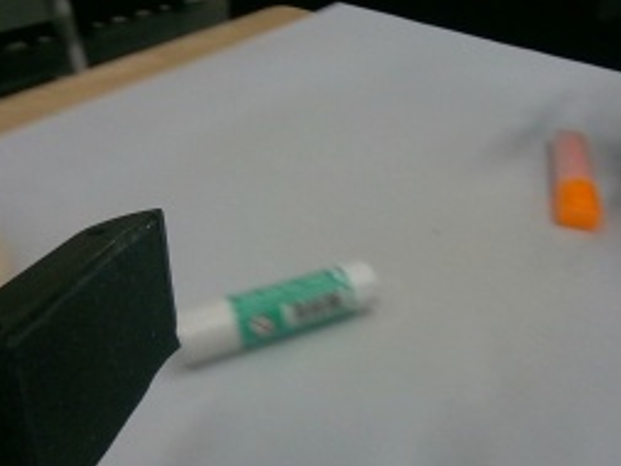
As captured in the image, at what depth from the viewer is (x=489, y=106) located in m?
0.466

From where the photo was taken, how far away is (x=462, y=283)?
0.962ft

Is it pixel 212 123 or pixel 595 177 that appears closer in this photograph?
pixel 595 177

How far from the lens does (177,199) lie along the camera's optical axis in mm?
359

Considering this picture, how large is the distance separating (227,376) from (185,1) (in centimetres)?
266.3

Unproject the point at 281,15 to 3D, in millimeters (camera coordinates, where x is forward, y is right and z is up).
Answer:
(710, -38, 290)

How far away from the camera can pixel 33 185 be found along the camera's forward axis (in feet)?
1.226

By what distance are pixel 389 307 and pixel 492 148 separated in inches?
7.64

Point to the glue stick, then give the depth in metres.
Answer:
(276,310), 0.253 metres

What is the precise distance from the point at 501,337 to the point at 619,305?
0.076 m

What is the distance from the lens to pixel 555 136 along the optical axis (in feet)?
1.309

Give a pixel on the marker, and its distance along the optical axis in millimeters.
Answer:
(573, 180), 342 millimeters

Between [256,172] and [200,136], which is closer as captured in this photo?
[256,172]

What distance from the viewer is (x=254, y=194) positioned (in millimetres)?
361

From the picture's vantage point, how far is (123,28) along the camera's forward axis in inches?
92.11

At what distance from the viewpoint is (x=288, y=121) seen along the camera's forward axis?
0.442 m

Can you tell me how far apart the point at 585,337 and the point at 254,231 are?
0.197 metres

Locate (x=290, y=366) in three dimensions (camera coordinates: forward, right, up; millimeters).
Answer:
(255, -8, -62)
